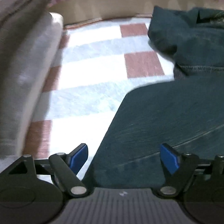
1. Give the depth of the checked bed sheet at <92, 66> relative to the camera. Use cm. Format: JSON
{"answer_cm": 30.2}
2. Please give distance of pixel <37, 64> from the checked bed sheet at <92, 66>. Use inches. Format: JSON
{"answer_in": 4.4}
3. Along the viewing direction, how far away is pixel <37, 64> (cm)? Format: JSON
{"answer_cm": 23.6}
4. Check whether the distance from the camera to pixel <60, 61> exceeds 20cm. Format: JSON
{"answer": true}
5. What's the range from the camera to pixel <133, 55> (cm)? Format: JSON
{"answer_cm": 30.2}
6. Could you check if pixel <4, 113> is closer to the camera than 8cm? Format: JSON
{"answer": false}
